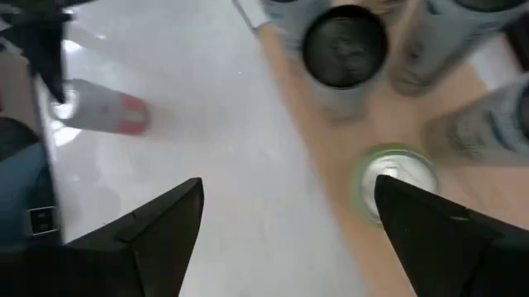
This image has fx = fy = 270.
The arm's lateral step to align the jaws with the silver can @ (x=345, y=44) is 0.040 metres right.
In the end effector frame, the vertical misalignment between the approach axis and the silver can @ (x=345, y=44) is 0.058 metres up.
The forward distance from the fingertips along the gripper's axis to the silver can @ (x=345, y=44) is 0.085 metres.
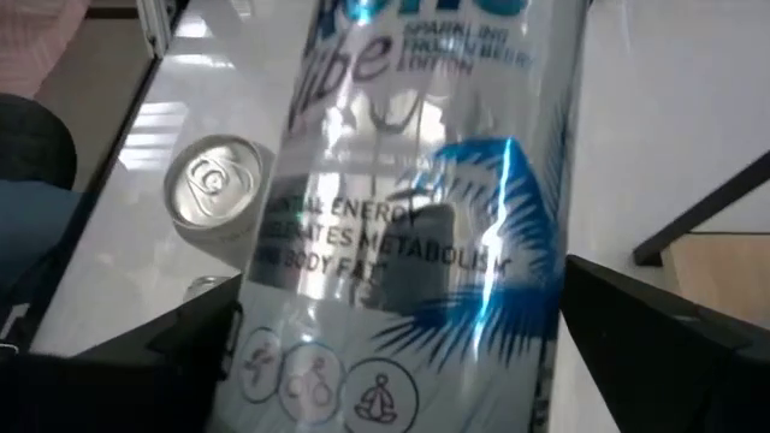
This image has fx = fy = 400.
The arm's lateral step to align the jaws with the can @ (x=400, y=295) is 0.008 metres left.
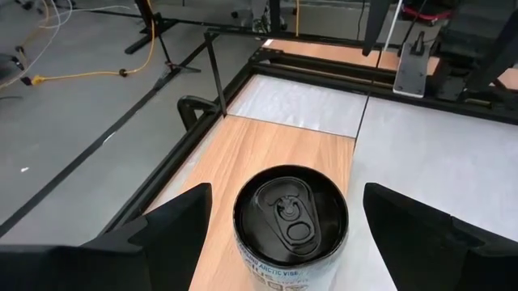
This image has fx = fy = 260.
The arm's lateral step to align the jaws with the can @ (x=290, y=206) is 0.004 metres right.
